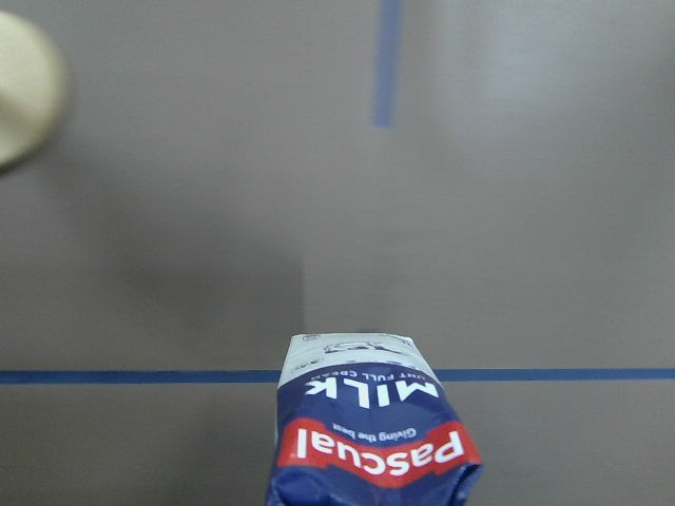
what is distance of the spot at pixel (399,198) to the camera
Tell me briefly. 0.348 m.
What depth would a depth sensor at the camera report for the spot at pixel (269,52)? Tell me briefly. 0.330 m or so.
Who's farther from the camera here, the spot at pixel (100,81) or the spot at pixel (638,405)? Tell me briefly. The spot at pixel (638,405).
